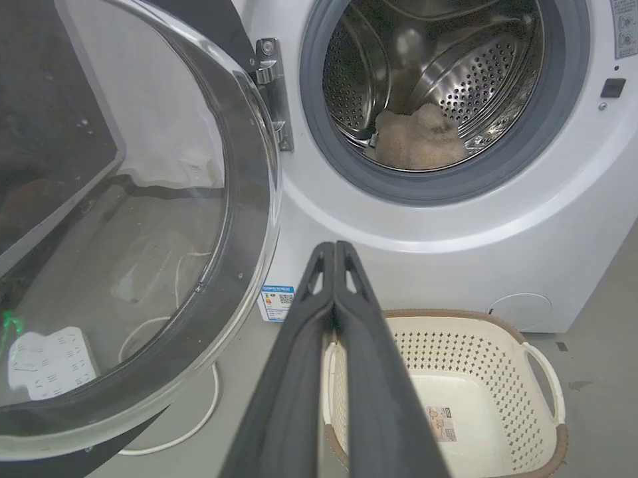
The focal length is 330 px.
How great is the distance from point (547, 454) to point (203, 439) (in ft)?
1.69

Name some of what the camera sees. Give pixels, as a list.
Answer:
- door [82,219]

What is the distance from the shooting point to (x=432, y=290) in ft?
1.86

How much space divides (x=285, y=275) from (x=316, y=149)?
0.25 meters

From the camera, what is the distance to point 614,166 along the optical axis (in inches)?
15.07

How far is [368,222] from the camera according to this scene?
518 mm

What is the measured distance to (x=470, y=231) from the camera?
497 mm

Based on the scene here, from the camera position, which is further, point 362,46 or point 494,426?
point 362,46

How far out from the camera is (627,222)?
1.399ft

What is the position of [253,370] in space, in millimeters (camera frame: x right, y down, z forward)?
(-126, 256, 645)

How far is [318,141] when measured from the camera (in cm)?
44.8

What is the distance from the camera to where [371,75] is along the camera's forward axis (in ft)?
2.36

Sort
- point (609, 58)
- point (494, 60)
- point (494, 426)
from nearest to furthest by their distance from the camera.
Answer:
point (609, 58) < point (494, 426) < point (494, 60)

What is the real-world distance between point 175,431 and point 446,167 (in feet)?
2.13

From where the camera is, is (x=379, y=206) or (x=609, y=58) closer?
(x=609, y=58)

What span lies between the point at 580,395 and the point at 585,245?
0.28 meters

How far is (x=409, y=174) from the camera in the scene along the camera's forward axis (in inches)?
19.90

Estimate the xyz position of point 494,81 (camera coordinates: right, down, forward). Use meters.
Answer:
(0.346, -0.312, 0.604)
